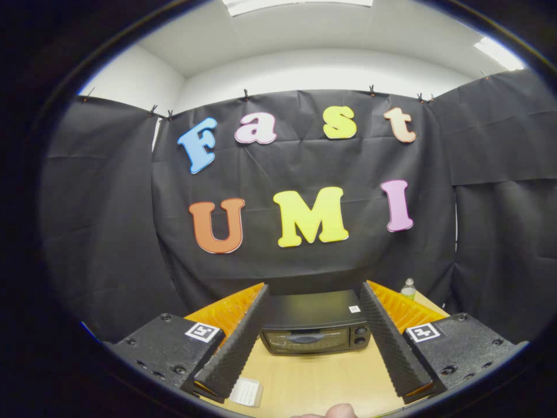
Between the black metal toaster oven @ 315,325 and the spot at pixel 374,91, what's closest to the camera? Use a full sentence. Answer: In the depth comparison of the black metal toaster oven @ 315,325 and the spot at pixel 374,91, the closer one is the black metal toaster oven @ 315,325.
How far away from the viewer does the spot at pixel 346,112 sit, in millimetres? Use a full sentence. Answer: In camera coordinates, the spot at pixel 346,112 has a depth of 952 millimetres.
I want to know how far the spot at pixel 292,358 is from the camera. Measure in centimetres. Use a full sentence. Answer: The spot at pixel 292,358 is at a depth of 40.5 centimetres.
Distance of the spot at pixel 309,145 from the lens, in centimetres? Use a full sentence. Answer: The range from the camera to the spot at pixel 309,145 is 93.5 centimetres.
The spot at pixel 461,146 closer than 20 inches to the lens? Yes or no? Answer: no
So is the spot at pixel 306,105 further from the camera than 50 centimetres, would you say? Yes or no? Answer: yes
